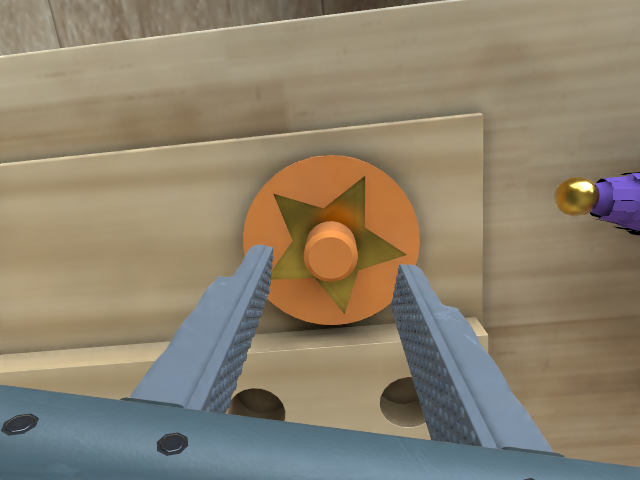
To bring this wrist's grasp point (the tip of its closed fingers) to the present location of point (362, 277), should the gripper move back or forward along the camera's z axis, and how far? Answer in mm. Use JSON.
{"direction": "forward", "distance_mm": 52}

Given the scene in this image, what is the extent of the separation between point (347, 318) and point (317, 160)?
0.100m

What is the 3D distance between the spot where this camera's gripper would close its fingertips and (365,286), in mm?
58

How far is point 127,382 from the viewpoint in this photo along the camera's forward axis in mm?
275

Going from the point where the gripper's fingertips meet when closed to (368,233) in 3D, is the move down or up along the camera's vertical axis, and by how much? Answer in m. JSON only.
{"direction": "up", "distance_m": 0.022}

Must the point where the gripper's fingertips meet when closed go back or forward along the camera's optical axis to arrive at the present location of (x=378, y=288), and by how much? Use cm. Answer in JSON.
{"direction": "forward", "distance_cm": 5.3}

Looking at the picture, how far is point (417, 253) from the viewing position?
0.254 meters

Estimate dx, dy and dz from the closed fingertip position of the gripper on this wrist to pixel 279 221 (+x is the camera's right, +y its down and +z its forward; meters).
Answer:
(-0.031, -0.030, 0.043)

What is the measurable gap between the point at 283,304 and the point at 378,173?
100mm

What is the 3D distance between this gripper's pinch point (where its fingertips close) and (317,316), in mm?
67

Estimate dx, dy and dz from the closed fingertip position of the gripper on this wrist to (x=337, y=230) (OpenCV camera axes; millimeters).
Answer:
(3, -24, 24)

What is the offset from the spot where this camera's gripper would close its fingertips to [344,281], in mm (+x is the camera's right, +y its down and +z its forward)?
(9, 7, 52)

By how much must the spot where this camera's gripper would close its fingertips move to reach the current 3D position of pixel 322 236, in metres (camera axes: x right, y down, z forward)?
(-0.005, -0.020, 0.021)

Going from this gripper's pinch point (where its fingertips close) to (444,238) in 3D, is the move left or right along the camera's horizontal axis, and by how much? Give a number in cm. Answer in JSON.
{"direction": "right", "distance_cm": 7.2}

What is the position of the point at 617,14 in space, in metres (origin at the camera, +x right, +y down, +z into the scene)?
(0.164, -0.125, 0.234)

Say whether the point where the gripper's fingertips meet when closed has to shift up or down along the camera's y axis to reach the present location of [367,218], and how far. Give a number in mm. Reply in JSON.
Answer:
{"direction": "up", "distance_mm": 31}

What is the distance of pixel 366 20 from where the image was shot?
0.781 ft

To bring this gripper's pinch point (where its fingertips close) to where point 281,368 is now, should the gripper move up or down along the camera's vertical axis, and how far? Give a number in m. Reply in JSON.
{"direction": "down", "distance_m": 0.063}

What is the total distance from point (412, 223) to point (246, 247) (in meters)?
0.100

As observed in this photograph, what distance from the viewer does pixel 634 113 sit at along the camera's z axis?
0.248 metres
